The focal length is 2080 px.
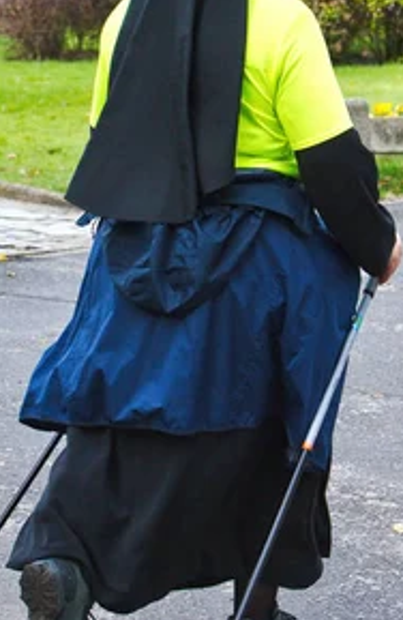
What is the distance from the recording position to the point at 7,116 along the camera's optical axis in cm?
1612

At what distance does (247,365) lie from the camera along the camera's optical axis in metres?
4.29

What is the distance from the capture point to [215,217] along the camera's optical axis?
4.24 metres

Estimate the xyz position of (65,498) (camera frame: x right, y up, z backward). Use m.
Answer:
(-0.28, -0.38, -4.28)

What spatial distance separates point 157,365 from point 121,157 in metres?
0.43

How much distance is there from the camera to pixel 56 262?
33.1 feet

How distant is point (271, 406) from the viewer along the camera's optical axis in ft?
14.3

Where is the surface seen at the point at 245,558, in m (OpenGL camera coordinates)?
(0.09, -0.53, -4.47)

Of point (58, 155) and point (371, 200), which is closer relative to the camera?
point (371, 200)

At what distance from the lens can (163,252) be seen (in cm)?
421

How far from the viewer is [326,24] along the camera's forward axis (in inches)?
799

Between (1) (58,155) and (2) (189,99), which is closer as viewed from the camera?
(2) (189,99)

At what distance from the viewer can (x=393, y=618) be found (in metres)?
5.04

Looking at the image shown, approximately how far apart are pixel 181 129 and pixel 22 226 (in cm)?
701

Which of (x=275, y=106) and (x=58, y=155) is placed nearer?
(x=275, y=106)

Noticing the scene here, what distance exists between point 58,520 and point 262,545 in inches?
18.1

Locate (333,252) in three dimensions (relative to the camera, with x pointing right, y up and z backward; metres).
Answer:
(0.28, 0.12, -4.37)

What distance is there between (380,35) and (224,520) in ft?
55.2

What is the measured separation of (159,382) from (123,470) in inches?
8.2

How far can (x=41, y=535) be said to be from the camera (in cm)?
428

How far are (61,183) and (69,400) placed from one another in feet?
26.8
